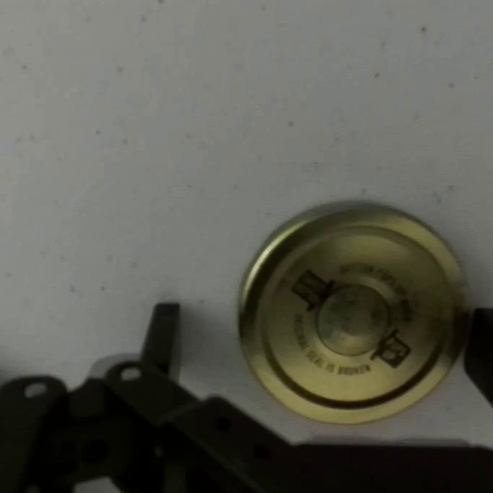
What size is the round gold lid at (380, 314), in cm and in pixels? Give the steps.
True span ~ 6.4 cm
Opposite edges: (239, 314), (468, 314)
Span in the image = 468 - 239 = 229 px
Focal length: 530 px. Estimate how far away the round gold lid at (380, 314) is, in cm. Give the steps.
Depth = focal length * true span / span in the image = 530 * 6.4 / 229 = 14.8 cm
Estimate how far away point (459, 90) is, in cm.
14.5
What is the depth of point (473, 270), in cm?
15.7
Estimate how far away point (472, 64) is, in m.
0.143
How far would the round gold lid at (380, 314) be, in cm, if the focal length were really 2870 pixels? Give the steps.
Depth = focal length * true span / span in the image = 2870 * 6.4 / 229 = 80.2 cm
